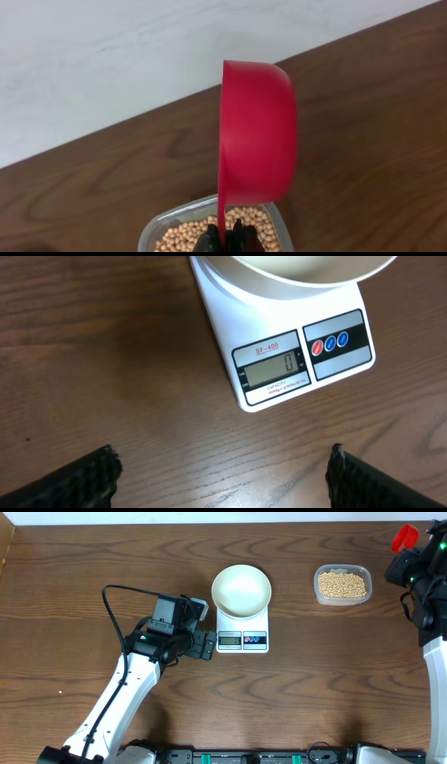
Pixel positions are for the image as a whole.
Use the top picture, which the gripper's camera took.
the surface at (127,60) depth value: 46cm
the surface at (420,88) depth value: 47cm
the surface at (228,246) depth value: 9cm
the red scoop located at (255,128) depth value: 9cm
